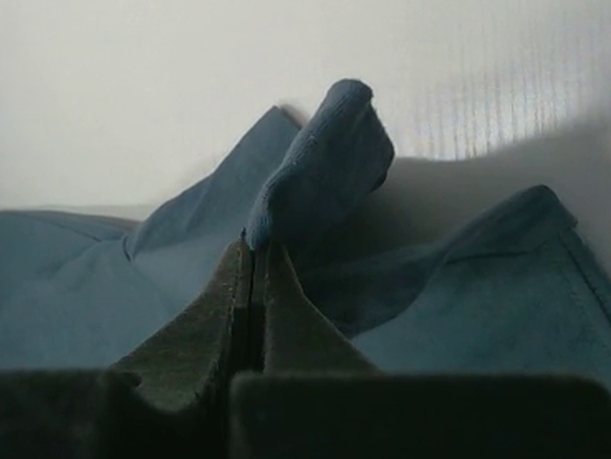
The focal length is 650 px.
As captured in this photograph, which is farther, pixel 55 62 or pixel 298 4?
pixel 55 62

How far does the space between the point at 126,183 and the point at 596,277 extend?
27.4cm

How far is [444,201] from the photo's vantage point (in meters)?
0.254

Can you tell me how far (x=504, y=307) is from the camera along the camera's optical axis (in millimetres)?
239

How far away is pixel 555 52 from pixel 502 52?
0.062ft

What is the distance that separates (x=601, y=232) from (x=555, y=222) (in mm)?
15

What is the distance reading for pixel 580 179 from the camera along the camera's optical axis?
8.62 inches

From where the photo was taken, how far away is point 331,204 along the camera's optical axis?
165 millimetres

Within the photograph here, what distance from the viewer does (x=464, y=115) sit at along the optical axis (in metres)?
0.242

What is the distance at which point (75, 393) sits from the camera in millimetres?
35

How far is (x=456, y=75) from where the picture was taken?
24.1 centimetres

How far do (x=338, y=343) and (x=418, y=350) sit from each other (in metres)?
0.183

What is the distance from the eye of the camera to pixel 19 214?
49.0 cm

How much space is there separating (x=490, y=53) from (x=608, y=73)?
0.135 feet

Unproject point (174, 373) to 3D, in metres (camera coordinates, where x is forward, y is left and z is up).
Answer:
(0.078, 0.015, -0.017)

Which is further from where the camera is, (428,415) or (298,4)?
(298,4)

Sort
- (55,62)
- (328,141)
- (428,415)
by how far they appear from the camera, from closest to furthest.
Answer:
(428,415)
(328,141)
(55,62)

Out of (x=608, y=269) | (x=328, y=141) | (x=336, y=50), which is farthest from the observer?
(x=336, y=50)

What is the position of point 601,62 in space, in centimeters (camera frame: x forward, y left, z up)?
(20.8, -9.6, 5.4)

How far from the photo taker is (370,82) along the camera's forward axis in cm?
26.7

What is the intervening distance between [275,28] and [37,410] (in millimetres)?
282

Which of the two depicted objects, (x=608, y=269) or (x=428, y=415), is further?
(x=608, y=269)

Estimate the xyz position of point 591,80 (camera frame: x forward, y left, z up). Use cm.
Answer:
(21.1, -9.4, 4.9)
